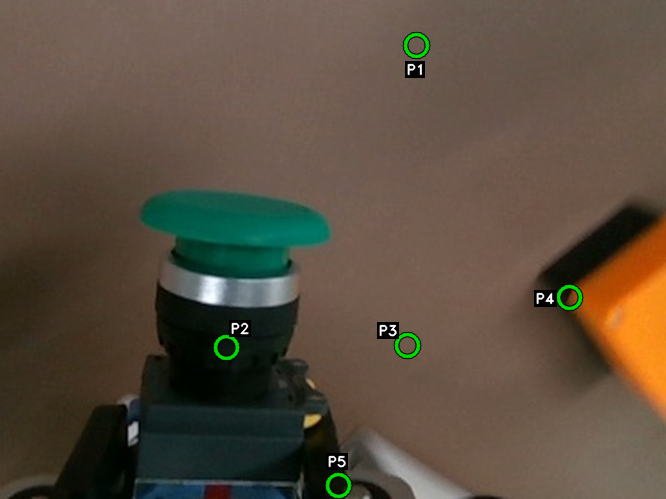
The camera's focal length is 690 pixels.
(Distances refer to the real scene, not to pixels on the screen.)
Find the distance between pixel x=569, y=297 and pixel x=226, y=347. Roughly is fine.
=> That's roughly 312 mm.
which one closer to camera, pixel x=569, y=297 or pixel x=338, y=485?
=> The closer one is pixel x=338, y=485.
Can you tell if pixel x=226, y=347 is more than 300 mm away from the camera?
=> nope
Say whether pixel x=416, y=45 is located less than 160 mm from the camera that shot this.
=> nope
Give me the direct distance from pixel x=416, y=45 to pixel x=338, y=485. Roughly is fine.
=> Looks like 277 mm.
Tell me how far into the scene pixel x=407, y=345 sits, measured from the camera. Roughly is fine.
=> Pixel x=407, y=345 sits about 410 mm away.
